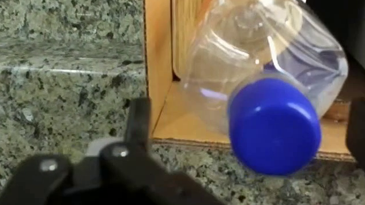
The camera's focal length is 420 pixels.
The true width of the blue cap at (274, 130) is 29 millimeters.
The blue cap at (274, 130) appears at a camera distance of 137 millimeters.
